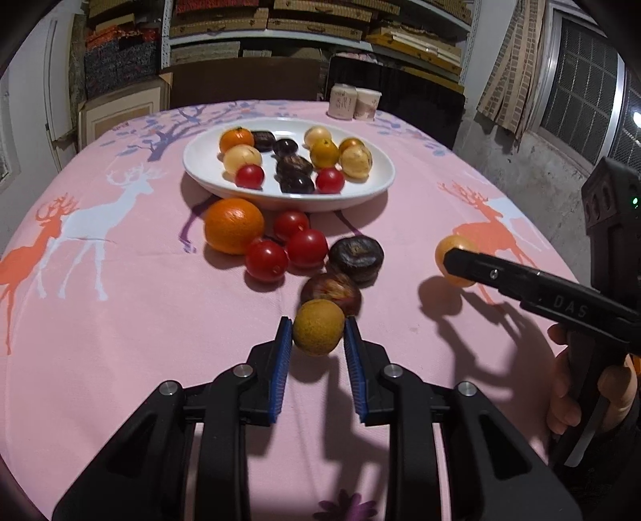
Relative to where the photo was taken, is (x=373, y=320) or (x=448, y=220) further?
(x=448, y=220)

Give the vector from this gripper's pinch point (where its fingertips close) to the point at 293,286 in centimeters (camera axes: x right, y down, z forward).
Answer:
(-1.7, -1.9, 4.7)

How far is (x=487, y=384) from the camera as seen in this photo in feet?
0.445

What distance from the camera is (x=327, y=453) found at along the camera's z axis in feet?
0.333

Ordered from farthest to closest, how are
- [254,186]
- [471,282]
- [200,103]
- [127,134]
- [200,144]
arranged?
[200,103] > [127,134] > [200,144] > [254,186] > [471,282]

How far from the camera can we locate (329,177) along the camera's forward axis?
0.766 feet

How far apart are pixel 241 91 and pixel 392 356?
142.2cm

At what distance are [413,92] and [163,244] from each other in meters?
1.592

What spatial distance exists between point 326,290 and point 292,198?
0.265ft

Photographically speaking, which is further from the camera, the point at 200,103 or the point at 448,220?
the point at 200,103

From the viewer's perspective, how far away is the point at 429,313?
177 millimetres

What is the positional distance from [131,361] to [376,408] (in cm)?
14.6

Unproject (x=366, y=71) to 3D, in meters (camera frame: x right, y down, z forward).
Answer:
(0.275, -1.062, 1.037)

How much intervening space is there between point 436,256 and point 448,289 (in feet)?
0.155

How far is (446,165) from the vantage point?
0.415 m

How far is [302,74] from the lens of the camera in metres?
1.069

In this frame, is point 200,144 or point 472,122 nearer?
point 200,144

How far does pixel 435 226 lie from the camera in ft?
0.861

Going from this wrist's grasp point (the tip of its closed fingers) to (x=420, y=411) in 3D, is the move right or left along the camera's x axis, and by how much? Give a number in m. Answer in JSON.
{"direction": "right", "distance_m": 0.029}

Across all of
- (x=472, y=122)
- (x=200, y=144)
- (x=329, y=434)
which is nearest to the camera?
(x=329, y=434)

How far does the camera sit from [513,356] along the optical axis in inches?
5.99

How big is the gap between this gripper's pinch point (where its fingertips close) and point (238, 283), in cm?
7.3

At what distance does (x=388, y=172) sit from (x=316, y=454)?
0.282 metres

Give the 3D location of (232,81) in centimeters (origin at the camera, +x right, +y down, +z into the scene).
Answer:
(-45.0, -97.9, 100.2)

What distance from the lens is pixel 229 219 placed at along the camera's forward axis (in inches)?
6.52

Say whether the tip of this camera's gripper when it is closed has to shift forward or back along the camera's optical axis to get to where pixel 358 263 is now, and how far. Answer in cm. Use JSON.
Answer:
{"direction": "forward", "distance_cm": 4.5}

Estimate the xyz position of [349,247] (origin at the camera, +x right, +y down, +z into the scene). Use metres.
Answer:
(0.024, -0.012, 0.185)
